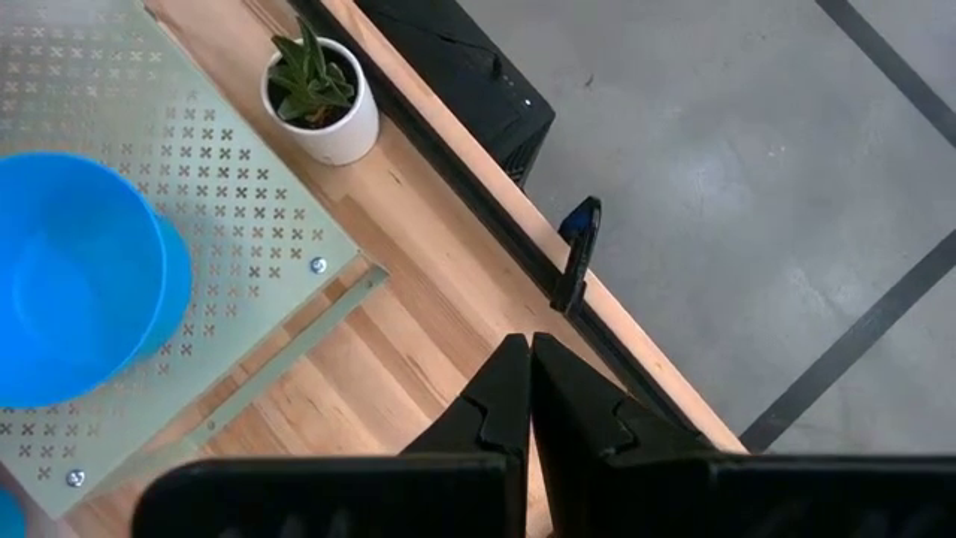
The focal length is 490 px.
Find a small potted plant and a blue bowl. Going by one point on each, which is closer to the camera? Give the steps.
Small potted plant: pixel (317, 91), depth ~ 34.7 cm
Blue bowl: pixel (94, 254), depth ~ 26.8 cm
Compare the depths: 26.8 < 34.7
Answer: blue bowl
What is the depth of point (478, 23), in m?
1.31
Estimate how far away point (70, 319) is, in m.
0.27
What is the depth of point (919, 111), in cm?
133.5
